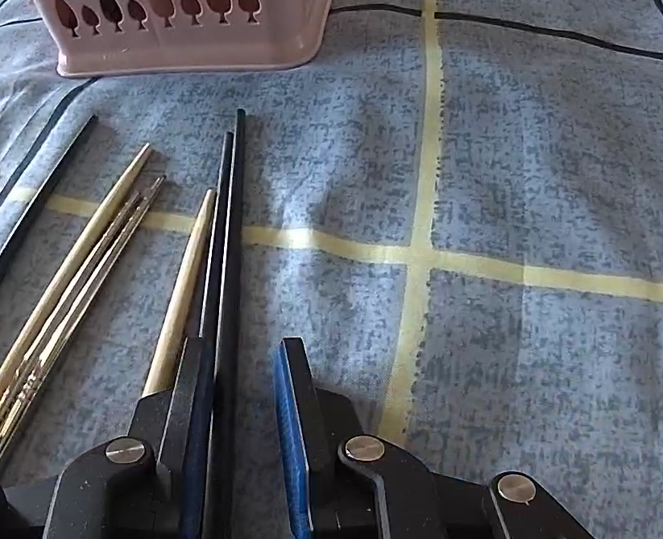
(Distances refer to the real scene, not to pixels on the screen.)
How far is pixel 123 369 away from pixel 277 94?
127 mm

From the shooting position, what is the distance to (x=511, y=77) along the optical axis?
192 mm

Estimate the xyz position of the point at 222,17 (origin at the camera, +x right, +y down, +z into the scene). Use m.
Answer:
(-0.046, -0.113, 0.199)

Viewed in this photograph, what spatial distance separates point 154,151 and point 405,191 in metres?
0.10

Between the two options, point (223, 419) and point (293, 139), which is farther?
point (293, 139)

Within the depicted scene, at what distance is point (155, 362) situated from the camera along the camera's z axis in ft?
0.43

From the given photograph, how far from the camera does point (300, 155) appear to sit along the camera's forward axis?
17.5 cm

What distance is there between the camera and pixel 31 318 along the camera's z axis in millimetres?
140

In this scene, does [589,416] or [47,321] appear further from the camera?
[47,321]

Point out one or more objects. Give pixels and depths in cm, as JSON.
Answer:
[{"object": "pink basket", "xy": [177, 2], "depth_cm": 19.2}]

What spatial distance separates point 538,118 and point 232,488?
16.6 centimetres

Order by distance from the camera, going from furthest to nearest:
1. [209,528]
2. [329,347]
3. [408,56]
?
1. [408,56]
2. [329,347]
3. [209,528]

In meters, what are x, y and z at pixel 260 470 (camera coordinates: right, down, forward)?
(-0.016, 0.050, 0.115)

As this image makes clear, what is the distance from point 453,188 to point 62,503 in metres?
0.14

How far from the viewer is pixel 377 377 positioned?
0.422 feet

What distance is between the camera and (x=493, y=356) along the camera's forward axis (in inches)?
5.10

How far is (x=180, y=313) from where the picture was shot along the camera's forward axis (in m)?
0.14

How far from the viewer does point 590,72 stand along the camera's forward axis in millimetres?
197
